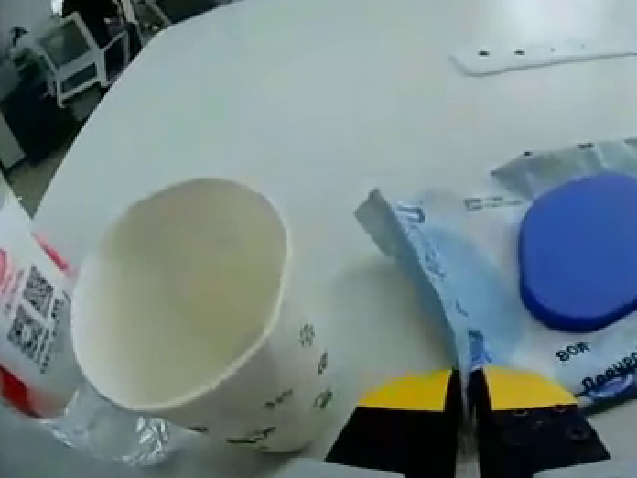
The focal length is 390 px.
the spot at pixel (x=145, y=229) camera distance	11.7 cm
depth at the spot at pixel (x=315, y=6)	52.5 cm
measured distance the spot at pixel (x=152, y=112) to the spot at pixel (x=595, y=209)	41.4 cm
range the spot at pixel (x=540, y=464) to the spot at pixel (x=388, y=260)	12.7 cm
